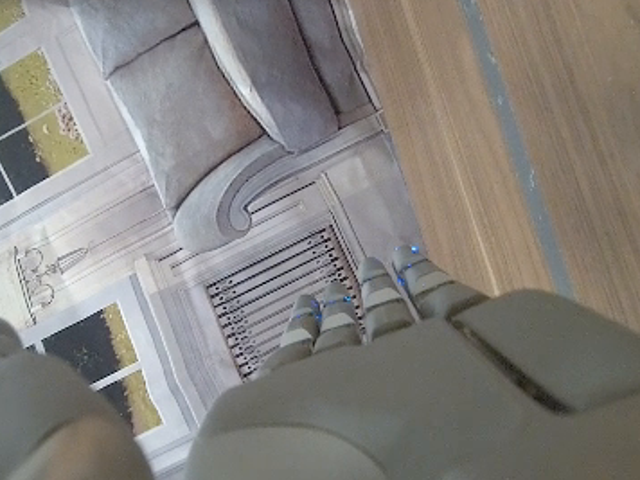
Q: Does pixel (x=471, y=236) or pixel (x=65, y=153) sit farther from the camera?
A: pixel (x=65, y=153)
Q: In terms of distance from the camera, does pixel (x=6, y=164) exceed pixel (x=434, y=0)? True or false?
A: true
Q: Estimate the camera's range to pixel (x=51, y=128).
A: approx. 52.3 centimetres
Q: Quick one: depth of pixel (x=304, y=24)?
A: approx. 54.5 centimetres
